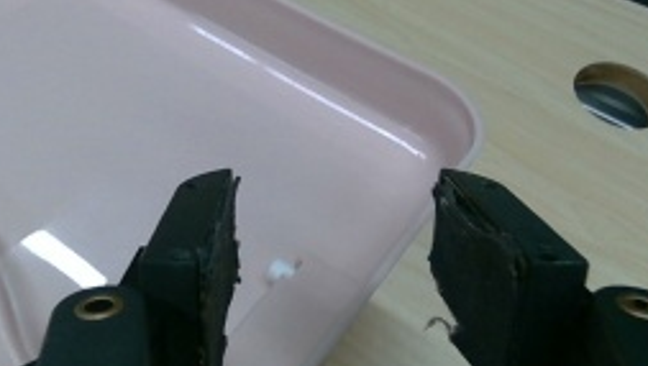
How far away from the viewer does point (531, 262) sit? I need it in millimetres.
73 mm.
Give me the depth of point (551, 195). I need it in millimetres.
277 mm.
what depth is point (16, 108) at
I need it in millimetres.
178 mm.
